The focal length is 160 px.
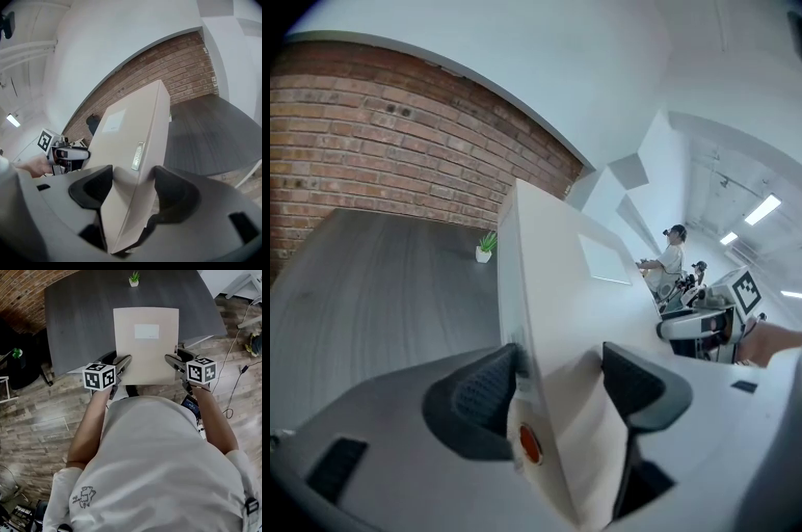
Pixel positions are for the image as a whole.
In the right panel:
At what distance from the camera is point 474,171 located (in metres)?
0.717

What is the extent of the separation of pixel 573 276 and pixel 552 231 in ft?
0.132

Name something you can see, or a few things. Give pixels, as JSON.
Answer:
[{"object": "round red button", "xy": [528, 442]}]

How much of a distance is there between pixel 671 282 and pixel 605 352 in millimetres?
1725

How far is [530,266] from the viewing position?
0.101 metres

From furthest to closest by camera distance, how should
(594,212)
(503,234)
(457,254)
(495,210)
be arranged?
1. (594,212)
2. (495,210)
3. (457,254)
4. (503,234)

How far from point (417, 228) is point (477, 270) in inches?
14.00

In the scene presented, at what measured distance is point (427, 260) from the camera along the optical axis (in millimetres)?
485

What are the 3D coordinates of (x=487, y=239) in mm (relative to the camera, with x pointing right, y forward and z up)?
(-191, 608, 104)

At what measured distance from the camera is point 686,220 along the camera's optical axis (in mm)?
3662

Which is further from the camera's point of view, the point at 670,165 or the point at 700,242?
the point at 700,242

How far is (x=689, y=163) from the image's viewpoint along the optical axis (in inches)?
65.07

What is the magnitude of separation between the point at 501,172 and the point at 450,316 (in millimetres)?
763

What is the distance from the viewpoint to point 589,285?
11.3cm

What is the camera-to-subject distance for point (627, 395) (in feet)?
0.179

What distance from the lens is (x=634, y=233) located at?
220.6 centimetres

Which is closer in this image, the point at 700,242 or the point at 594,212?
the point at 594,212

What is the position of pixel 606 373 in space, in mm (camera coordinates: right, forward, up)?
(41, 77, -65)
